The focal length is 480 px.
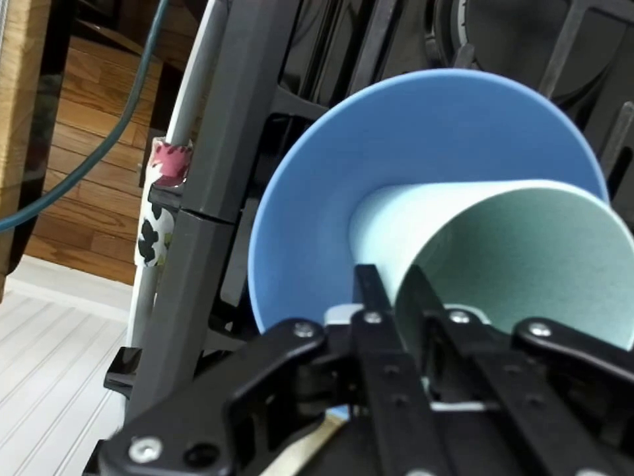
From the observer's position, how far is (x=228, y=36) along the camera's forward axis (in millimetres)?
258

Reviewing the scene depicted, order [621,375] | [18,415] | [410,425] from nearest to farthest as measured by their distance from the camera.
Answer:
[410,425] → [621,375] → [18,415]

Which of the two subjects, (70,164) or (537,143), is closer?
(537,143)

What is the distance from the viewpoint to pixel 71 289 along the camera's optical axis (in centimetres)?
111.7

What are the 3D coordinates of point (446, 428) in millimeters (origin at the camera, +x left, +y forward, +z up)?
(-24, 91, -35)

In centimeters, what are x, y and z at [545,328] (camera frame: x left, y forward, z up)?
(-5.6, 12.2, -2.2)

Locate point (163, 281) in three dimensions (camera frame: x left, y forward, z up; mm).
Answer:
(92, 287, -26)

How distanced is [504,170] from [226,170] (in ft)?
0.48

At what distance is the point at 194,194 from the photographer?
10.80 inches

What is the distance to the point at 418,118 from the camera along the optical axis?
231mm

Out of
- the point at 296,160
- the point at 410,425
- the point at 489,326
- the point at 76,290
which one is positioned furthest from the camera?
the point at 76,290

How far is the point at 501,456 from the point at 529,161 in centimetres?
18.0

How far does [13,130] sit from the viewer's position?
13.64 inches

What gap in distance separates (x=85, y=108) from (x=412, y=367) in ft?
4.02

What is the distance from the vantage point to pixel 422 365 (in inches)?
5.47

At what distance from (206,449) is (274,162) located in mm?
215

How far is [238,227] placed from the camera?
0.29 metres

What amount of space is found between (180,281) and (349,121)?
139 mm

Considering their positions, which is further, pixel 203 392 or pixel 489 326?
pixel 489 326

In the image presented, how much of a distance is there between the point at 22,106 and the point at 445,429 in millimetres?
377

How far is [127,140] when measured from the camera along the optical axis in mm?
1153

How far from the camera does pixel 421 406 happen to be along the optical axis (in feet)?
0.29

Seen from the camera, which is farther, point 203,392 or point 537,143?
point 537,143
